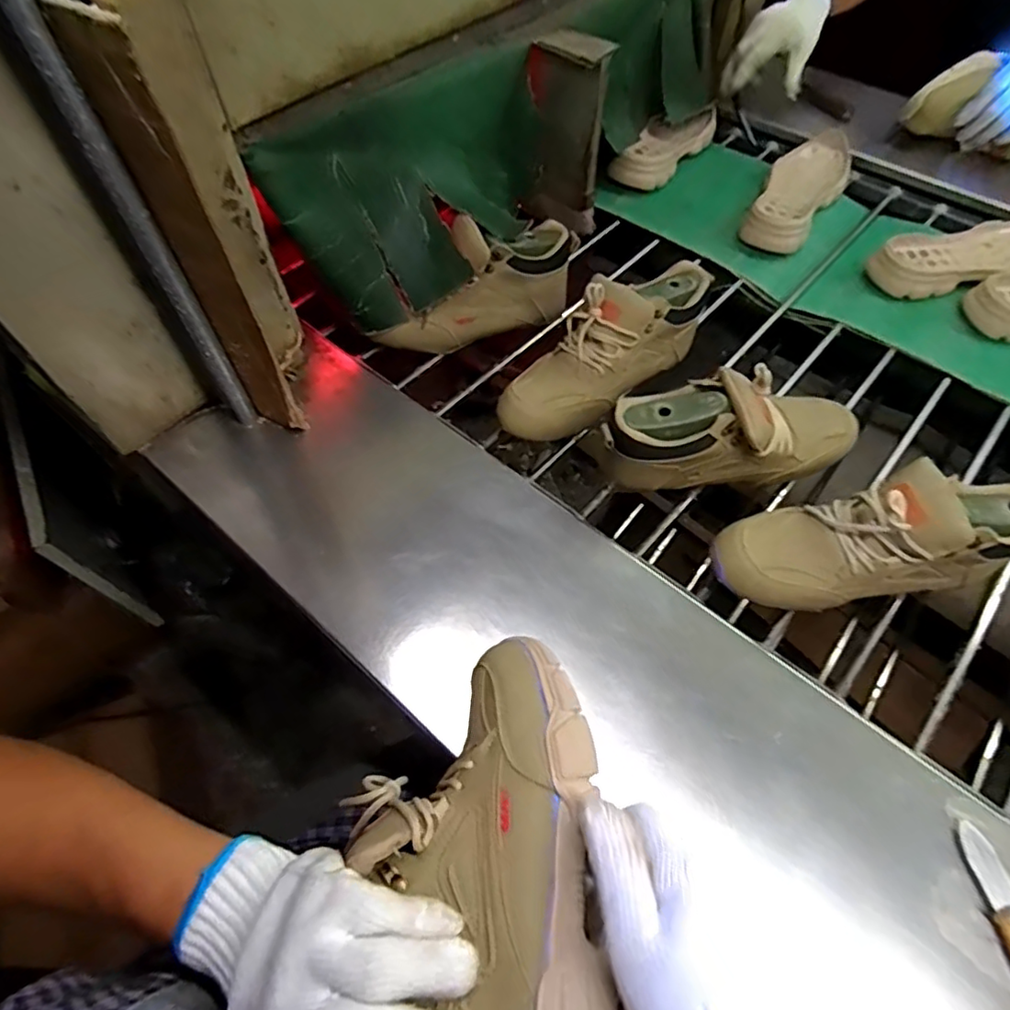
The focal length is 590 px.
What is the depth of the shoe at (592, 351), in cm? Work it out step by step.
Opposite edges: (684, 261), (538, 442)
Actual span across the view ~ 25.6 cm
Apparent span = sqrt((684 - 538)**2 + (442 - 261)**2) = 233 px
Distance = focal length * actual span / apparent span = 590 * 25.6 / 233 = 64.8 cm
